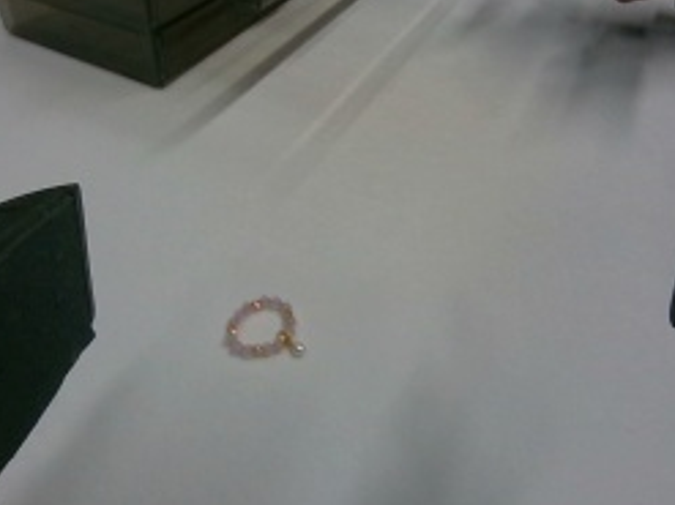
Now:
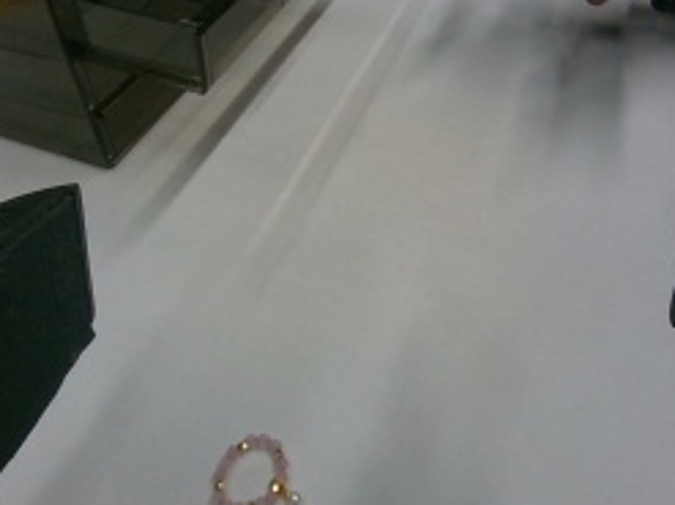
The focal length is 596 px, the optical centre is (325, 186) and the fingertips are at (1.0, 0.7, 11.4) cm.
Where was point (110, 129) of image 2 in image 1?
[166, 53]
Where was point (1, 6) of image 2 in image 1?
out of view
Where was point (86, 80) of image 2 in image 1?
out of view
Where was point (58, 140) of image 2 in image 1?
[118, 59]
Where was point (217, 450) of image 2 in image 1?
[234, 303]
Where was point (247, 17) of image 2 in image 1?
out of view
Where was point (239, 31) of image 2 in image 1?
out of view
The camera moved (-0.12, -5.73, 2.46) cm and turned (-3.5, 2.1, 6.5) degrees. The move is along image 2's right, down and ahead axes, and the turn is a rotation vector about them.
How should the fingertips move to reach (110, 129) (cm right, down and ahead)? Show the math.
Match in image 1: (166, 53)
Lens distortion: small
Corrected for the turn = (166, 53) rotated by (3.5, -2.1, -6.5) degrees = (123, 33)
Disparity in y = 33 − 129 = -96 px
Pixels from centre = 33 − 186 = -153 px
Depth = (focal length × move down − pixels from centre × move ahead) / disparity = (596 × (-5.73) − (-153) × 2.46) / (-96) = (-3415.08 − (-376.38)) / (-96) = -3038.7 / (-96) = 31.7 cm
Right of the camera = (x − centre x) × depth / focal length = (110 − 325) × 31.7 / 596 = -11.4 cm
Down from the camera = (y − centre y) × depth / focal length = (129 − 186) × 31.7 / 596 = -3.0 cm
From the fingertips = (right, down, depth) − fingertips = (-11.4, -3.0, 31.7) − (1.0, 0.7, 11.4) = (-12.4, -3.7, 20.3) cm
Would the fingertips close on that exact spot? no
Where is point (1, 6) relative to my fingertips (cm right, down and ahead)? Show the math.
Match in image 1: out of view, so can't triangulate
Estimated depth ≈ 26.3 cm
Right of the camera ≈ -14.5 cm
Down from the camera ≈ -8.0 cm
From the fingertips = (right, down, depth) − fingertips = (-14.5, -8.0, 26.3) − (1.0, 0.7, 11.4) = (-15.5, -8.7, 14.9) cm
Would the fingertips close on that exact spot? no
